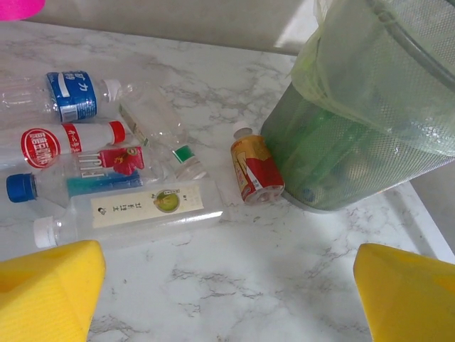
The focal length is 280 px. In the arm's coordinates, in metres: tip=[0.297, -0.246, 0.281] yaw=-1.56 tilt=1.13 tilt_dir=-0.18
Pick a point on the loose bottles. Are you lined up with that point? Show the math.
Loose bottles: at (107, 164)
Spot straight below the gripper: (137, 317)
Gap right in the image ≈ -0.068 m
Gap up in the image ≈ 0.153 m
Image right, in the arm's axes = (cos(yaw), sin(yaw)) = (cos(-1.56), sin(-1.56)) = (0.011, -1.000)
Image up, in the arm's axes = (-sin(yaw), cos(yaw)) = (1.000, 0.011)
Move = gap right × image right + gap up × image up = -0.068 × (0.011, -1.000) + 0.153 × (1.000, 0.011) = (0.152, 0.070) m
Target = tip + move = (0.297, -0.246) + (0.152, 0.070) = (0.449, -0.176) m
Length of the move = √(0.152² + 0.070²) = 0.167 m
Lined up (within 0.02 m)? 0.167 ≥ 0.02, so no
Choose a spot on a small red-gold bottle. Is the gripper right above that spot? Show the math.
Small red-gold bottle: at (255, 170)
Spot straight below the gripper: (137, 317)
Gap right in the image ≈ 0.123 m
Gap up in the image ≈ 0.189 m
Image right, in the arm's axes = (cos(yaw), sin(yaw)) = (cos(-1.56), sin(-1.56)) = (0.011, -1.000)
Image up, in the arm's axes = (-sin(yaw), cos(yaw)) = (1.000, 0.011)
Move = gap right × image right + gap up × image up = 0.123 × (0.011, -1.000) + 0.189 × (1.000, 0.011) = (0.190, -0.121) m
Target = tip + move = (0.297, -0.246) + (0.190, -0.121) = (0.487, -0.367) m
Length of the move = √(0.190² + (-0.121)²) = 0.225 m
Lined up (within 0.02 m)? 0.225 ≥ 0.02, so no
